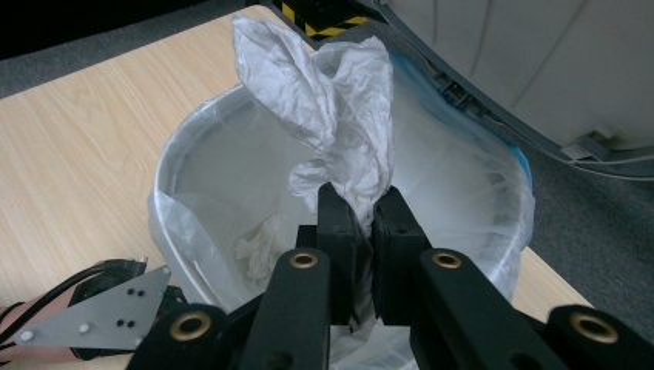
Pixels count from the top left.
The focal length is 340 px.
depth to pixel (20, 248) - 37.3 cm
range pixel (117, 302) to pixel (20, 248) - 24.1 cm
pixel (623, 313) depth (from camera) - 114.4 cm
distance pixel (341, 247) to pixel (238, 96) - 16.4 cm
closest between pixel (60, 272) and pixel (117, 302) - pixel (117, 302)
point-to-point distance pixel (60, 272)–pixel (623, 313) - 156.5 cm
